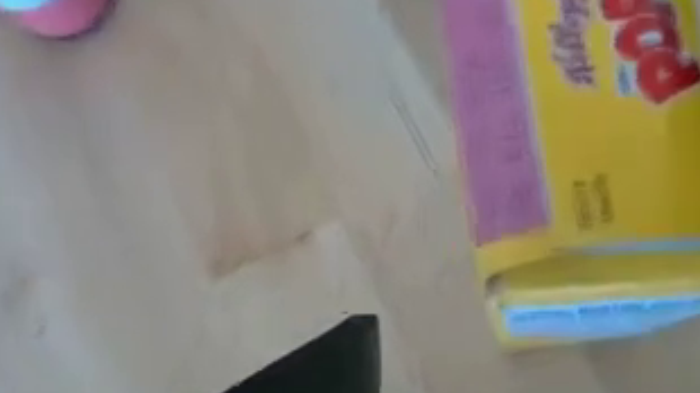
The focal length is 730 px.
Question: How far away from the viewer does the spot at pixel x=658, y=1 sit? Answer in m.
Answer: 0.106 m.

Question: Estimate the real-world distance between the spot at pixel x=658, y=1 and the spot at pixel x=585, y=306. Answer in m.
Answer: 0.048 m.

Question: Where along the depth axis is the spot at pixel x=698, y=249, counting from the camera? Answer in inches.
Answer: 3.8 in.

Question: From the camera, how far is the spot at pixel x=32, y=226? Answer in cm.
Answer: 26.5 cm.

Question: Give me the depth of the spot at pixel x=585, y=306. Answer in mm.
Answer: 105 mm.

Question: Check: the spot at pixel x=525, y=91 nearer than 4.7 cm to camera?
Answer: No.

